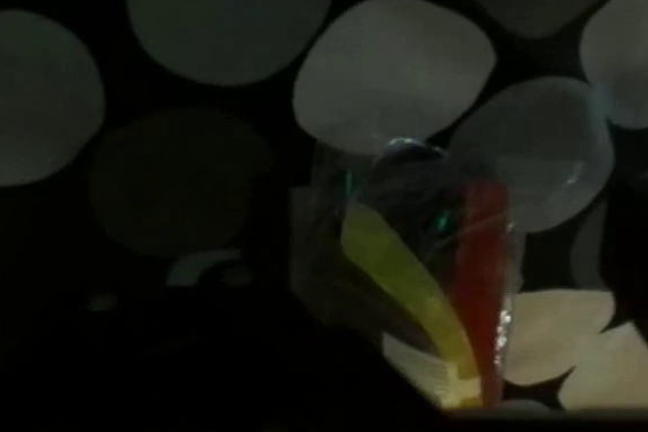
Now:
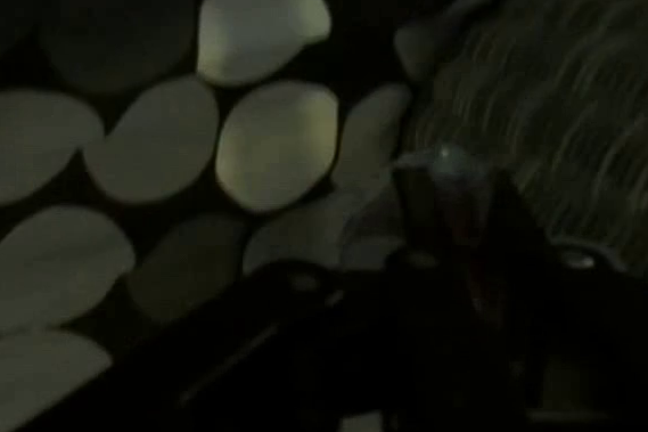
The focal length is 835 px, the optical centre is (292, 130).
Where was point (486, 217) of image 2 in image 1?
on the gripper
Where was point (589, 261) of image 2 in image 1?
on the gripper
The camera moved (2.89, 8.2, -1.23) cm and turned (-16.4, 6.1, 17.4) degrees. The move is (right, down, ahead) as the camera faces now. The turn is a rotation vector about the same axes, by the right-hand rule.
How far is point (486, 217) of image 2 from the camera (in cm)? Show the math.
Same point in image 1: it moves with the camera, so can't triangulate
Estimated depth ≈ 14.8 cm
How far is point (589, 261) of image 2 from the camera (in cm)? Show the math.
Same point in image 1: it moves with the camera, so can't triangulate
Estimated depth ≈ 12.8 cm
